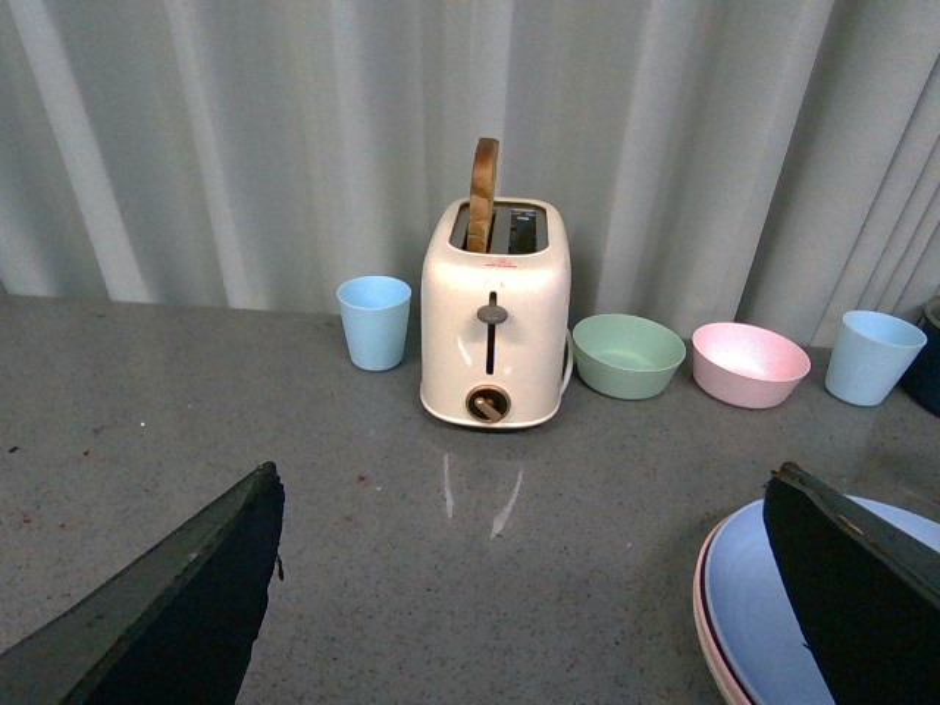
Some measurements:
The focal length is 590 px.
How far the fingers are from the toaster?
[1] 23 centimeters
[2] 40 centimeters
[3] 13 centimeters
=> [2] 40 centimeters
